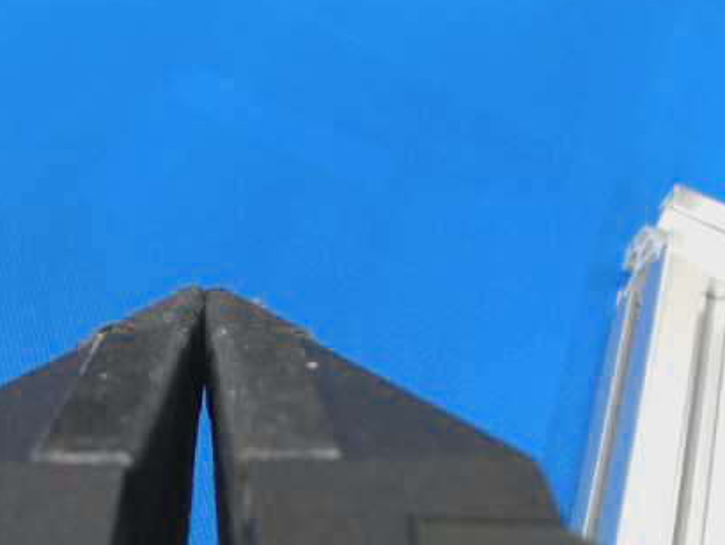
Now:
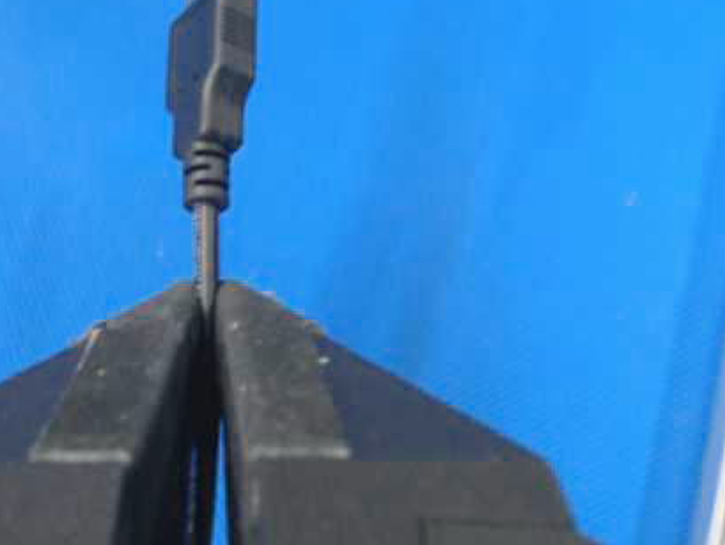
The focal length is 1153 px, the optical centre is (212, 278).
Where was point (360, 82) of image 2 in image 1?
hidden
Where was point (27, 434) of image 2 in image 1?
on the gripper
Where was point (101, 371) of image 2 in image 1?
on the gripper
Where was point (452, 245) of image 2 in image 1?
hidden
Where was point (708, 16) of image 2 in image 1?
[547, 374]
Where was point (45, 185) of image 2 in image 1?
out of view
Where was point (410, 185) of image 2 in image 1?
hidden
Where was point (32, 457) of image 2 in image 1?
on the gripper
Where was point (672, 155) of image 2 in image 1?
hidden
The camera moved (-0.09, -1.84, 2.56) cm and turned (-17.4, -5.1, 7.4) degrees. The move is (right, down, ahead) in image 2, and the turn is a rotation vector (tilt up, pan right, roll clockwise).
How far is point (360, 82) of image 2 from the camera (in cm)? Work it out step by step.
Same point in image 1: hidden, so can't triangulate
Depth by eye ≈ 24.3 cm
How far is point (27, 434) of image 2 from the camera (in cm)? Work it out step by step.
Same point in image 1: it moves with the camera, so can't triangulate
Depth by eye ≈ 9.1 cm
